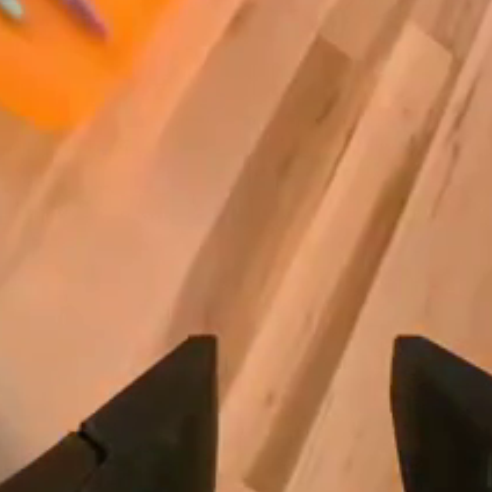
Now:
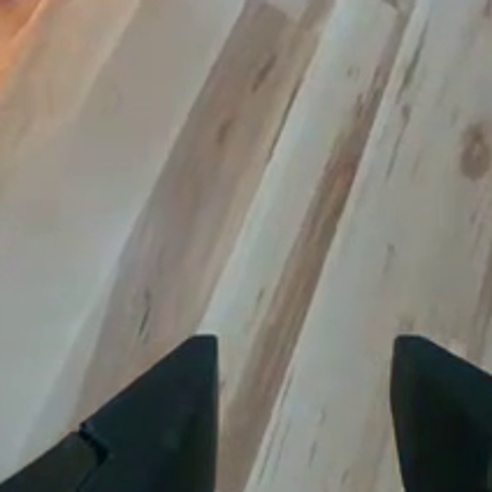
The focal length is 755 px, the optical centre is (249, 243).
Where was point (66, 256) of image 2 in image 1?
[139, 270]
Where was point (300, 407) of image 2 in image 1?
[340, 422]
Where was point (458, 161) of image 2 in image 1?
out of view
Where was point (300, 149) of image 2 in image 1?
[355, 183]
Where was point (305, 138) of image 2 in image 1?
[360, 173]
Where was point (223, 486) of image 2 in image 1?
[266, 488]
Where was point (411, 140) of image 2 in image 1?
[459, 179]
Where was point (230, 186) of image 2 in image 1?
[289, 215]
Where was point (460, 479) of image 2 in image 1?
on the gripper
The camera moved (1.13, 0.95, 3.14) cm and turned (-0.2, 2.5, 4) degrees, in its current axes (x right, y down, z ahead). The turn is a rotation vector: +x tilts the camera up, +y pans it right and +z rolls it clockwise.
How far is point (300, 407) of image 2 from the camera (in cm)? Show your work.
Match in image 1: (340, 422)
Lens distortion: small
Without the rotation = (340, 422) rotated by (0.2, -2.5, -4) degrees = (319, 413)
Disparity in x = 319 - 300 = 19 px
Pixels from centre = 319 - 249 = 70 px
Depth = (focal length * move right - pixels from centre * move ahead) / disparity = (755 * 1.13 - 70 * 3.14) / 19 = (853.15 - 219.8) / 19 = 633.35 / 19 = 33.3 cm
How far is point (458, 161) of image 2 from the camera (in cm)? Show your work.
Match in image 1: out of view, so can't triangulate
Estimated depth ~ 41.4 cm
